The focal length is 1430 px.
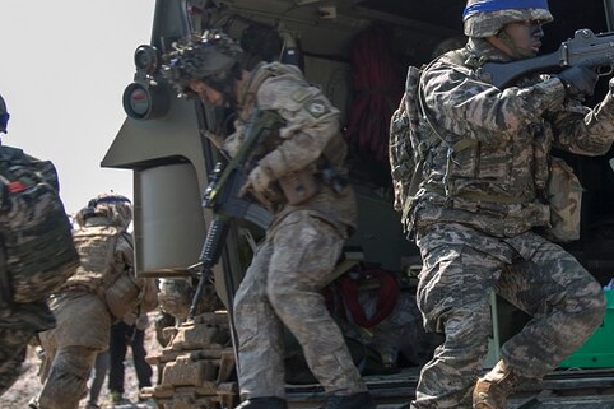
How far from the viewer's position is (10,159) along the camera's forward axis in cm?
642

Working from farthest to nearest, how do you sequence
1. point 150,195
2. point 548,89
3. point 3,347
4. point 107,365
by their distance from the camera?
point 107,365
point 150,195
point 3,347
point 548,89

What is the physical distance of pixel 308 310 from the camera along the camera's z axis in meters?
6.66

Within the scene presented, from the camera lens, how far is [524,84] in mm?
5458

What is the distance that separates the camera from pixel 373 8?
27.1ft

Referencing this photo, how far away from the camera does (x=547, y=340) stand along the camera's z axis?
533 cm

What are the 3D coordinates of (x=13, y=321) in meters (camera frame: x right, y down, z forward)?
(-1.28, 0.51, 6.31)

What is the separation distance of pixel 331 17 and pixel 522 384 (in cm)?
318

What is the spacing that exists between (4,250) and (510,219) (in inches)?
87.2

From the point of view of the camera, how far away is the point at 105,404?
565 inches

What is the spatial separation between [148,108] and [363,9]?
1456mm

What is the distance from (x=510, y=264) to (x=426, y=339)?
2.31 metres

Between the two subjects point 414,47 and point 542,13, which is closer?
point 542,13

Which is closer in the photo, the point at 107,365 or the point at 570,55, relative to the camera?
the point at 570,55

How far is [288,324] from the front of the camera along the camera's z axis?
6685 mm

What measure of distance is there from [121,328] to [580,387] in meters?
8.52

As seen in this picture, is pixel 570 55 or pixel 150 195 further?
pixel 150 195

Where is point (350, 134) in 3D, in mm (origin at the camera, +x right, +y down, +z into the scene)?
(257, -409, 8359)

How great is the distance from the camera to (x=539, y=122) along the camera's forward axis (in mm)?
5556

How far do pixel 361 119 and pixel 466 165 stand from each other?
2.91 meters

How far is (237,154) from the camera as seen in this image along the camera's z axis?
691 centimetres

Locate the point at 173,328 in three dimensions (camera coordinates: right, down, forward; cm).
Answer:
(-78, 72, 842)

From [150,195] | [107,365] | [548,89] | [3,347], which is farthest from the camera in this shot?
[107,365]
